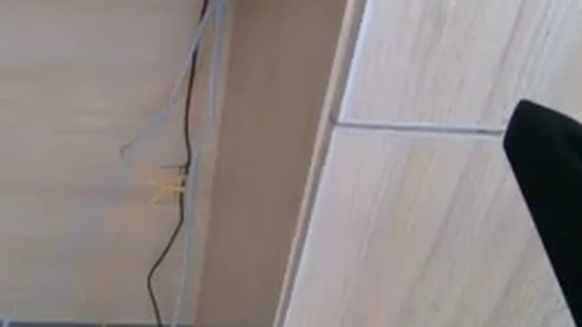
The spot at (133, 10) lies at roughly 84.5 cm from the camera.
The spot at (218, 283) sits 89.0 cm from the camera.
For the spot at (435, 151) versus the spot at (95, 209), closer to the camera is the spot at (435, 151).
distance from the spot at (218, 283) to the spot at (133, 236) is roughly 23.6 cm
